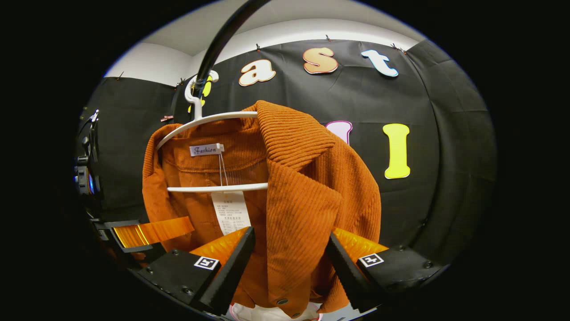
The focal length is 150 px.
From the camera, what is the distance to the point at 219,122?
0.496ft

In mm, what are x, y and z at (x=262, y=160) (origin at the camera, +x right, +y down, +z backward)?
(-26, -5, -157)

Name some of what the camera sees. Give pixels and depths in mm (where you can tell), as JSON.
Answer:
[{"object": "orange corduroy jacket", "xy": [307, 196], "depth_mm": 100}, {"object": "black rail", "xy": [218, 42]}, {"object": "white hanger", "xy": [198, 112]}, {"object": "paper tag", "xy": [230, 211], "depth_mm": 162}]

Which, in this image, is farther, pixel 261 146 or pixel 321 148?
pixel 261 146

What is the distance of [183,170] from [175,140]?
0.171ft

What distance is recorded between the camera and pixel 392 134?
49.2 centimetres

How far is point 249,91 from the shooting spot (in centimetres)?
68.1

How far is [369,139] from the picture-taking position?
526 mm

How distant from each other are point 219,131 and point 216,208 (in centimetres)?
11.3

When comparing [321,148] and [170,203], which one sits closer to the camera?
[321,148]

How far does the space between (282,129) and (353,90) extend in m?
0.66

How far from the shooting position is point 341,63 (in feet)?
1.81

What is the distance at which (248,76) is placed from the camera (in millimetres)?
681

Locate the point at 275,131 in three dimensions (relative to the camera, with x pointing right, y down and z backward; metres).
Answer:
(-0.008, -0.030, -0.112)

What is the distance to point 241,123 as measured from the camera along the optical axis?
153 mm

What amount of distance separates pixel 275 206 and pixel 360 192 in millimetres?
82

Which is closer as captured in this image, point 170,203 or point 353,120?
point 170,203

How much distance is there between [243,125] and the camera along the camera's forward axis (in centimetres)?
15.5
